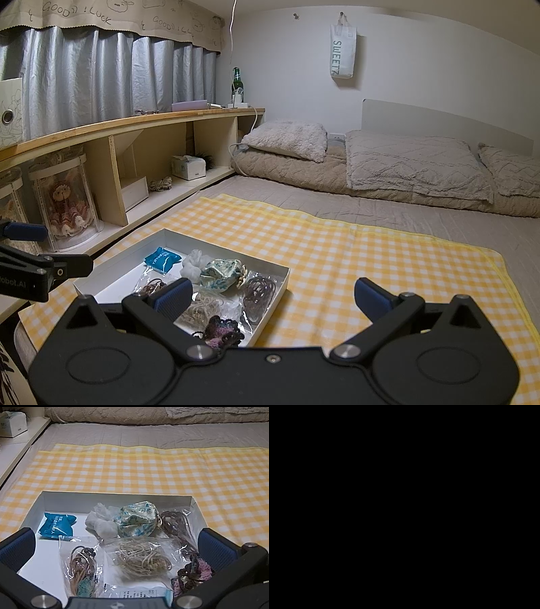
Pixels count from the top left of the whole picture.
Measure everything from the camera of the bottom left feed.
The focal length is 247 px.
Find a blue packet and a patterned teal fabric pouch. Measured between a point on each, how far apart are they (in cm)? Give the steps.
Blue packet: at (56, 524), depth ~ 44.7 cm
Patterned teal fabric pouch: at (137, 517), depth ~ 42.7 cm
Offset in the image plane ~ 15.1 cm
Depth offset = 44.7 - 42.7 = 2.0 cm
Distance = sqrt(offset in the image plane**2 + depth offset**2) = sqrt(15.1**2 + 2.0**2) = 15.2 cm
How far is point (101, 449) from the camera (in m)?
0.808
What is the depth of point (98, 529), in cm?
42.7
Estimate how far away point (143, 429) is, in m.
1.002
